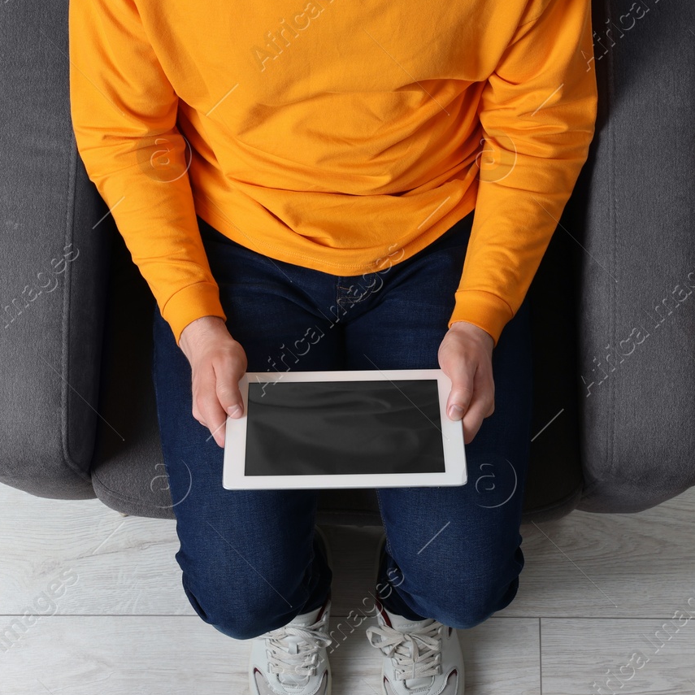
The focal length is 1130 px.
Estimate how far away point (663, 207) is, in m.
1.231
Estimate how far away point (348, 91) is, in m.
1.183
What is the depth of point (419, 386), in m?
1.202
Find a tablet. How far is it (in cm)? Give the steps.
Pixel: (343, 430)
Endpoints: (228, 435), (460, 427)
Size in pixels = sqrt((460 - 228)^2 + (435 - 427)^2) = 232 px
Real size: about 24.0 cm
Depth = focal length * real size / size in pixels = 1130 * 24.0 / 232 = 116.9 cm
